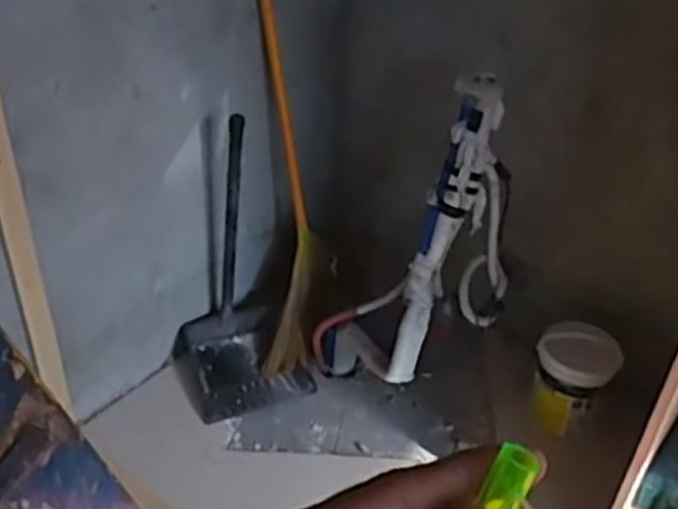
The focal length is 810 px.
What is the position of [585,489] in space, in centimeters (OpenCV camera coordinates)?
(50.6, 48.2, 168.2)

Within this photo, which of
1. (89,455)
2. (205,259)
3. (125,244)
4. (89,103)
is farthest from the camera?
(205,259)

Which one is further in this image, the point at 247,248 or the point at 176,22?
the point at 247,248

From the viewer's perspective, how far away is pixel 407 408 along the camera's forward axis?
185.1 cm

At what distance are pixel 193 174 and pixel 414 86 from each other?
1.677 feet

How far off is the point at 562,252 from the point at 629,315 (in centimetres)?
18.3

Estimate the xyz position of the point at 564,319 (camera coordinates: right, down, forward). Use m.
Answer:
(0.476, 0.137, 1.722)

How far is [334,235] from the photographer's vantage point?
1.949 meters

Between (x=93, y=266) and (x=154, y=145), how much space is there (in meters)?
0.262

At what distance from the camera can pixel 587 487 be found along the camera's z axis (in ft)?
5.512

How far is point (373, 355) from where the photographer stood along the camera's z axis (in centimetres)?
186.9

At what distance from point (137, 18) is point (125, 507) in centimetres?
99.7

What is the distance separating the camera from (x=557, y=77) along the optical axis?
5.374 feet

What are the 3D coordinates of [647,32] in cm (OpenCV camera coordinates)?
(58.1, -41.8, 153.5)

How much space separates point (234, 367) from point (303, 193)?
43.2cm

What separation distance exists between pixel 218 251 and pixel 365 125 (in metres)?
0.436

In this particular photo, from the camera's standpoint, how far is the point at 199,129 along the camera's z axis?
65.05 inches

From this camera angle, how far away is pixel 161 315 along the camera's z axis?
1.760 metres

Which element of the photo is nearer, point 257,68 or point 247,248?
point 257,68

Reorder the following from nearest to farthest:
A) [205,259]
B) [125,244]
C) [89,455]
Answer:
[89,455] → [125,244] → [205,259]

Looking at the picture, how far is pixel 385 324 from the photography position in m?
1.872

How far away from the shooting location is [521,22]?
162.7 cm

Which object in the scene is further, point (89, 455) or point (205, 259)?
point (205, 259)
